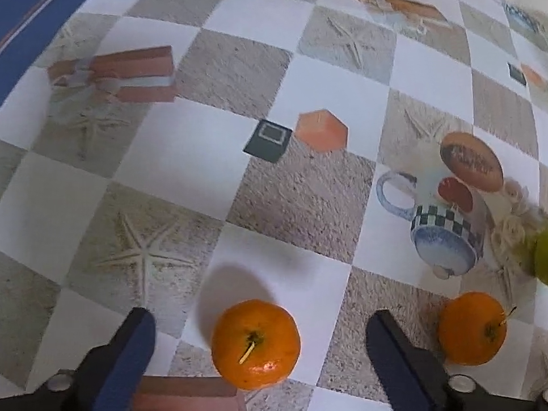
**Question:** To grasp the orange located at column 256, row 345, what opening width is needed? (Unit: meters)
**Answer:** 0.04 m

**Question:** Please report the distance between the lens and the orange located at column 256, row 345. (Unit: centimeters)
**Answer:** 13 cm

